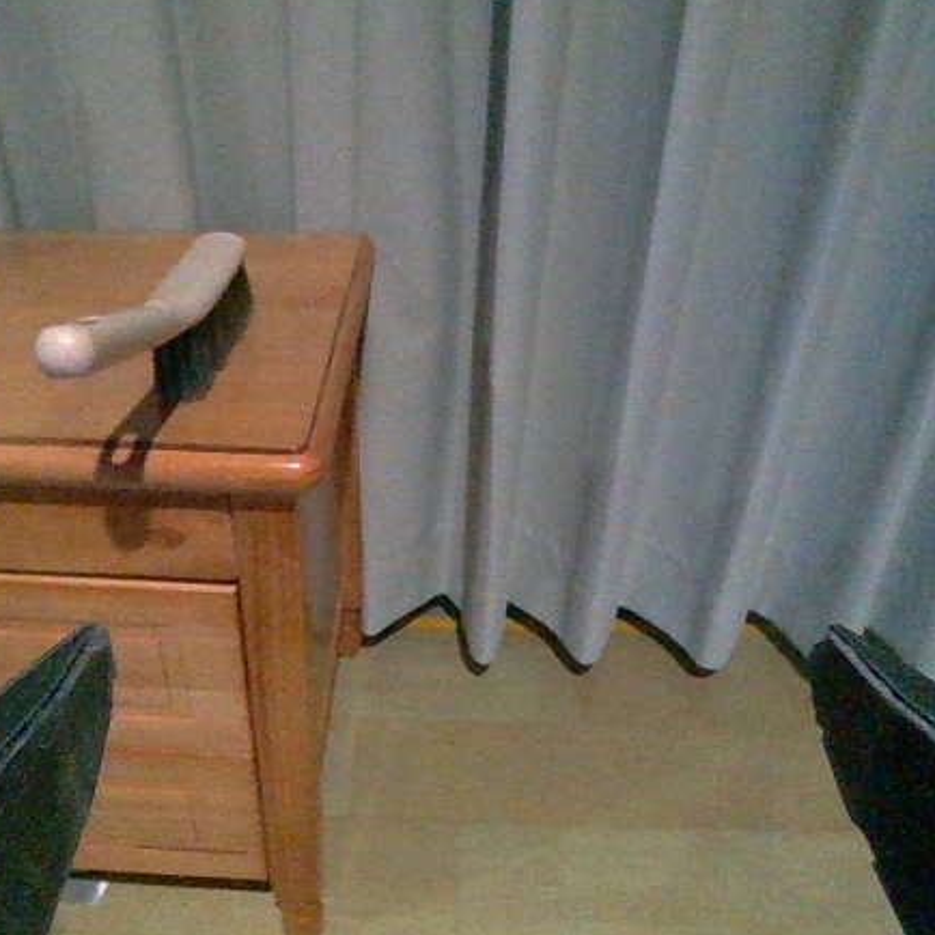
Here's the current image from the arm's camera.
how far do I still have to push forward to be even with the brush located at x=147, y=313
Roughly 333 mm ahead of the tips.
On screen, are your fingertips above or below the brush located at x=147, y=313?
The fingertips appear below the brush located at x=147, y=313 in the camera image.
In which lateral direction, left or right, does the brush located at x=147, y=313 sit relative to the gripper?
Easy: left.
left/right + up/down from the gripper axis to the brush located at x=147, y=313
It's 128 mm to the left and 80 mm down in the gripper's frame.
